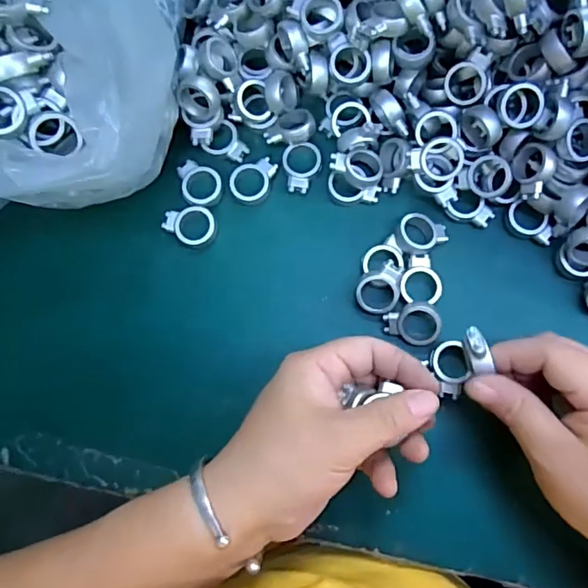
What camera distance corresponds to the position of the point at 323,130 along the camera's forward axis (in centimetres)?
34.2

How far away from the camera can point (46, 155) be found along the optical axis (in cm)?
27.4

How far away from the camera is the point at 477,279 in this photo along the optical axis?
0.321 m

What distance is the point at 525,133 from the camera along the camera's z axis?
11.91 inches

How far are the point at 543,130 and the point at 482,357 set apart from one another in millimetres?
144

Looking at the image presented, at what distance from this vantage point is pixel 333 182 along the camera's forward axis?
1.088 ft

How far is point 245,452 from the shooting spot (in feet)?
0.777

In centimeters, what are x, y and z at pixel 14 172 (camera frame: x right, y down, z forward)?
(-13.6, -6.0, 26.1)

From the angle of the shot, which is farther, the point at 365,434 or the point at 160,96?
the point at 160,96

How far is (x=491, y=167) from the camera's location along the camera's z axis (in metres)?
0.317

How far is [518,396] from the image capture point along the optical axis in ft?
0.818

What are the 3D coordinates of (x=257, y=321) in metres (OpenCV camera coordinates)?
(-0.023, 0.017, 0.337)

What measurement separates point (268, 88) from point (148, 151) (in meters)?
0.088

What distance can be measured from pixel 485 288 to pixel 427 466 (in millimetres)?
114

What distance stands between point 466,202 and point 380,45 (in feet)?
0.364

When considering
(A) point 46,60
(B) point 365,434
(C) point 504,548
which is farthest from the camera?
(C) point 504,548

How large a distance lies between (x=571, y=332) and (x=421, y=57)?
19.6 cm

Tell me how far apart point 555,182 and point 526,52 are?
8.2cm

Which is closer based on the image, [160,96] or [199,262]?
[160,96]

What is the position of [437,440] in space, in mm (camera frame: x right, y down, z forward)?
(86, 87, 310)

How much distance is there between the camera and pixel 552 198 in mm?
309

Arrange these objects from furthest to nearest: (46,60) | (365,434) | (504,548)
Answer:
(504,548) → (46,60) → (365,434)
